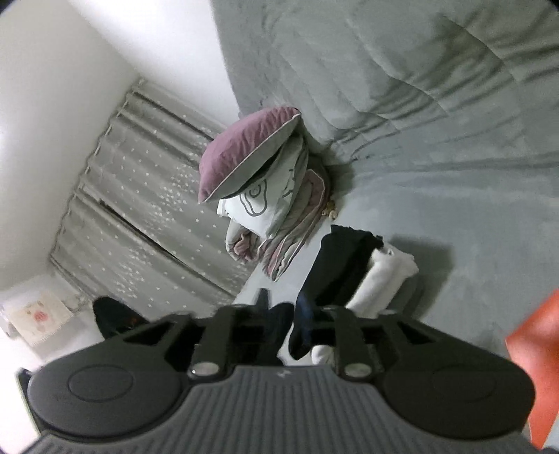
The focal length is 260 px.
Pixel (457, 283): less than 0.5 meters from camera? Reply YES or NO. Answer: YES
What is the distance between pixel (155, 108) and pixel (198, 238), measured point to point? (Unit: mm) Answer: The distance is about 1467 millimeters.
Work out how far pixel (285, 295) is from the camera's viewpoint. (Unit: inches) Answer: It's about 31.5 inches away.
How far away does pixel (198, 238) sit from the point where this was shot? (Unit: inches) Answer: 97.6 inches from the camera.
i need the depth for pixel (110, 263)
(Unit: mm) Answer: It's about 2415 millimeters away.
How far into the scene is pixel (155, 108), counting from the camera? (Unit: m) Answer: 2.273 meters from the camera.
